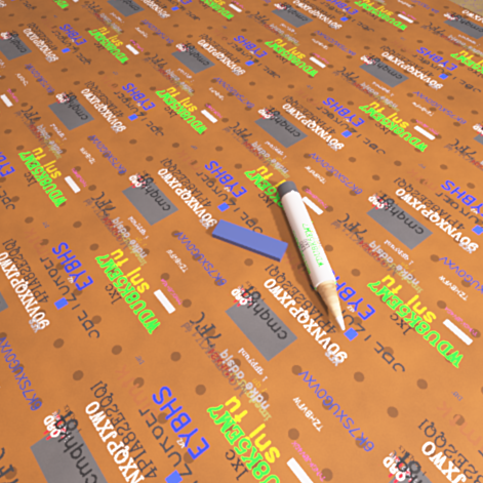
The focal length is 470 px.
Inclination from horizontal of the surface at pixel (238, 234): 0°
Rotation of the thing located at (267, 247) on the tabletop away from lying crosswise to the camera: 25°
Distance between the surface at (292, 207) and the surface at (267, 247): 1.6 inches
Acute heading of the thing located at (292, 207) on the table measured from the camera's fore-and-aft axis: 14°
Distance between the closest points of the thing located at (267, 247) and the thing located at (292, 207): 0.3 inches
